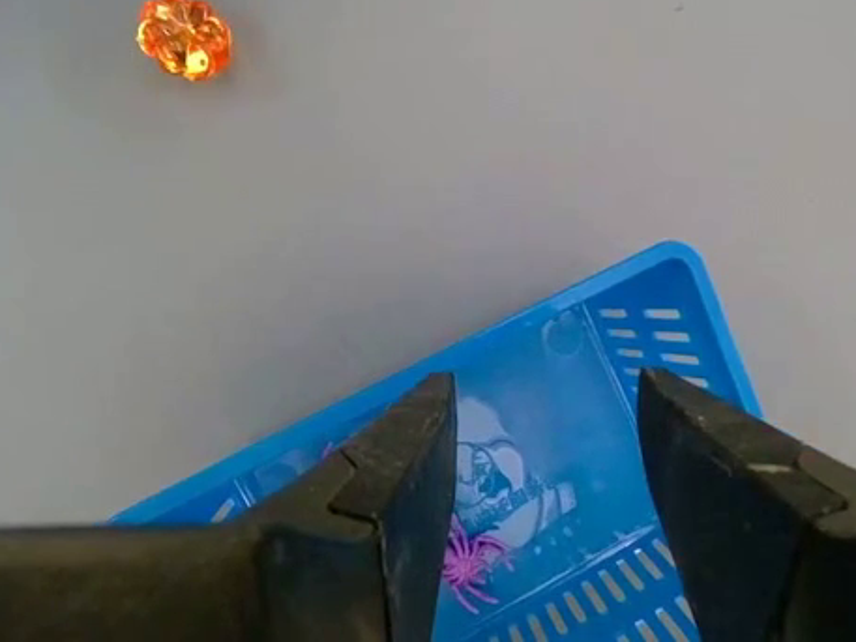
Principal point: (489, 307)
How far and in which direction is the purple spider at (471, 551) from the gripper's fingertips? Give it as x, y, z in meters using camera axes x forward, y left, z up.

(0.089, 0.015, -0.063)

